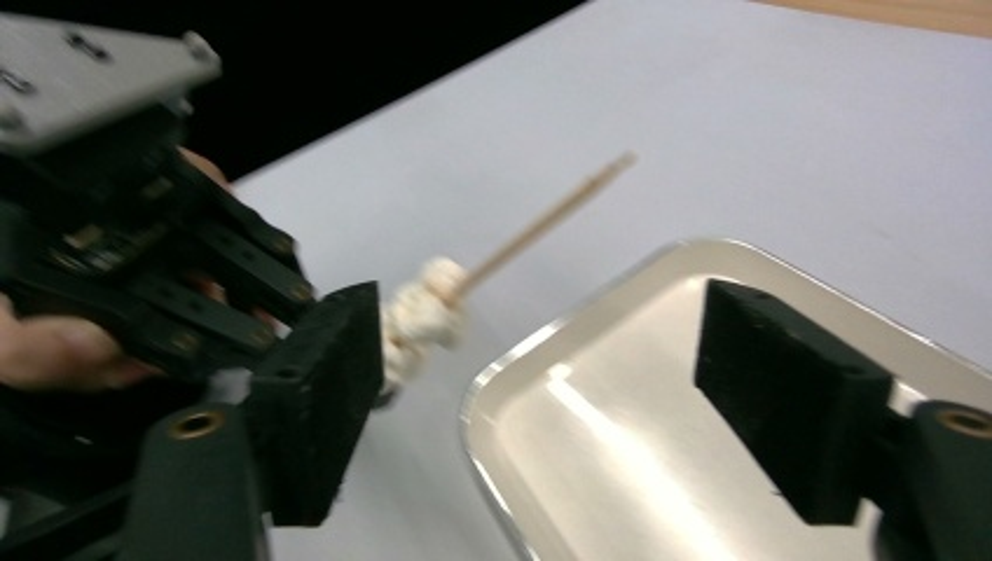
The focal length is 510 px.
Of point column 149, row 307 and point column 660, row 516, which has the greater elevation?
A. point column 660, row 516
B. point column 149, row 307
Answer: B.
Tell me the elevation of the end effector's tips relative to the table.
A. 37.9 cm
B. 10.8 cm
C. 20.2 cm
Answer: B.
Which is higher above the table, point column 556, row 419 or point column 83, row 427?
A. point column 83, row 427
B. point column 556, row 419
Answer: A.
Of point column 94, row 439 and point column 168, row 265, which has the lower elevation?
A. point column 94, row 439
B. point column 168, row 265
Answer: A.
